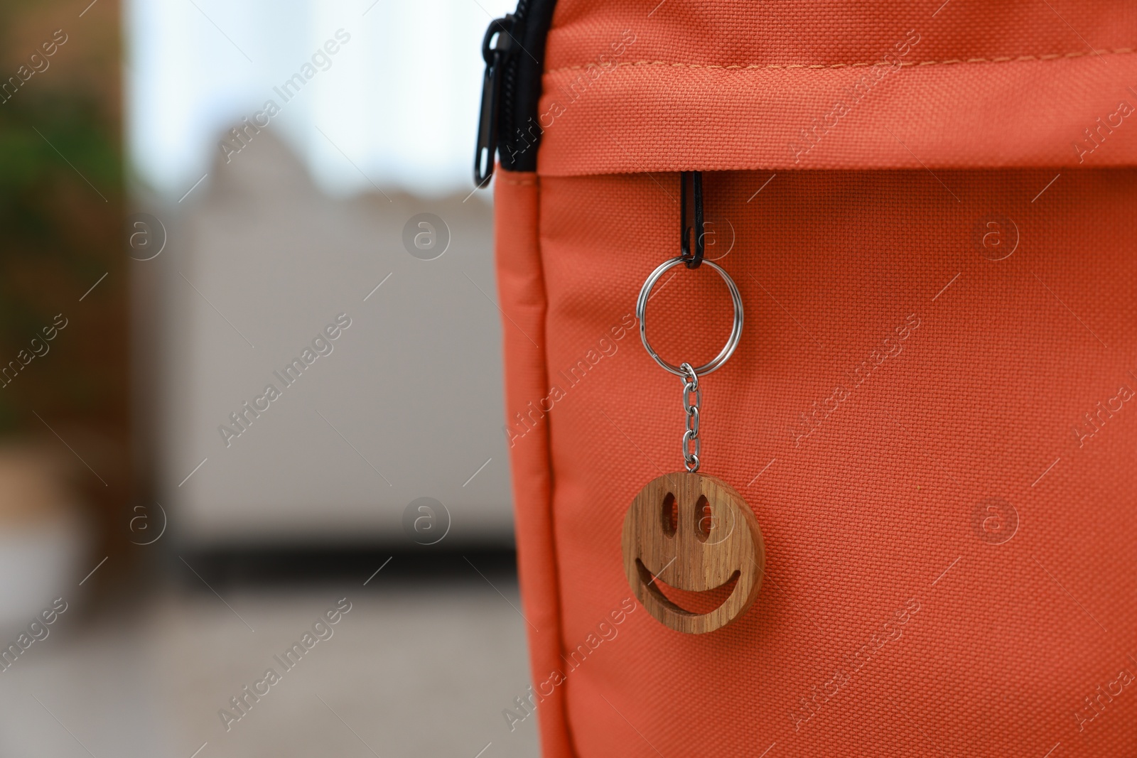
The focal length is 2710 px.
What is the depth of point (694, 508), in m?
0.611
